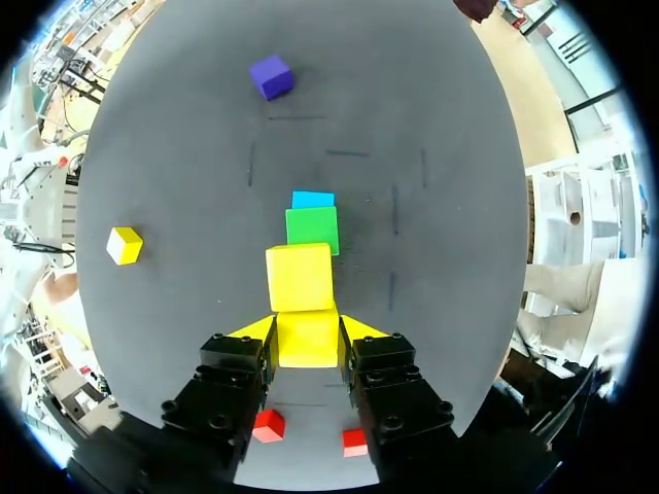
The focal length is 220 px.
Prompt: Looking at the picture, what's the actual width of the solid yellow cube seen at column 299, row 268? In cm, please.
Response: 3.0 centimeters

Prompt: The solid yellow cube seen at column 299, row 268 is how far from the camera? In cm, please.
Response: 9.8 centimeters

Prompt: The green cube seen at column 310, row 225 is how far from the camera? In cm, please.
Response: 12.8 centimeters

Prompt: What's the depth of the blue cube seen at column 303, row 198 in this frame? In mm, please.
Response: 156 millimeters

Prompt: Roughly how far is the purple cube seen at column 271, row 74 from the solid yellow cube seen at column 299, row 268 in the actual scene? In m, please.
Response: 0.173 meters

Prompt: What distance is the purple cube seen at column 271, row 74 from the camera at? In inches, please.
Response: 6.0 inches

